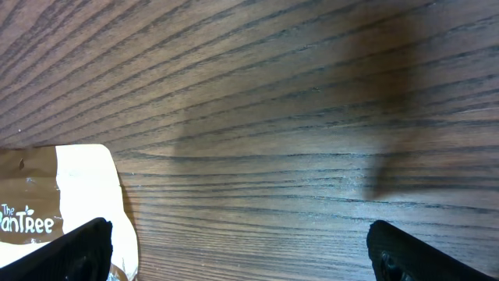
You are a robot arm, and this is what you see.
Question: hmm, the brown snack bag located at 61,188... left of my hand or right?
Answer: From what I can see, left.

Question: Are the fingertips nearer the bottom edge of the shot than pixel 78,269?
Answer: No.

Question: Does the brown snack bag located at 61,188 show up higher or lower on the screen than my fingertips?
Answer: The brown snack bag located at 61,188 is higher in the shot.

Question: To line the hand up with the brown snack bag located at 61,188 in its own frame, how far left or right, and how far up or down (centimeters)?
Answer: It's 12.2 centimeters to the left and 2.6 centimeters down in the gripper's frame.

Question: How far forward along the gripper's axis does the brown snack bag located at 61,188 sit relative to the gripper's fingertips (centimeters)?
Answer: Around 6.3 centimeters to go.

